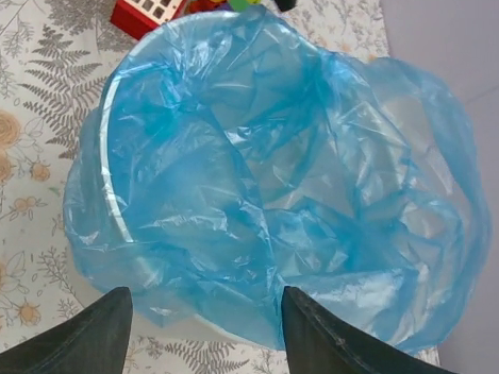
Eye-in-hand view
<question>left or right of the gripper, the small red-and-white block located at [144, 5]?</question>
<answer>left</answer>
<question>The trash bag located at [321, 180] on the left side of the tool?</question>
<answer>no</answer>
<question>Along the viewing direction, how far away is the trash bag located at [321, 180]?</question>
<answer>25.5 cm</answer>
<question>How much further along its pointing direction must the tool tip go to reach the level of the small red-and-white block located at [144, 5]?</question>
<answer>43.2 cm</answer>
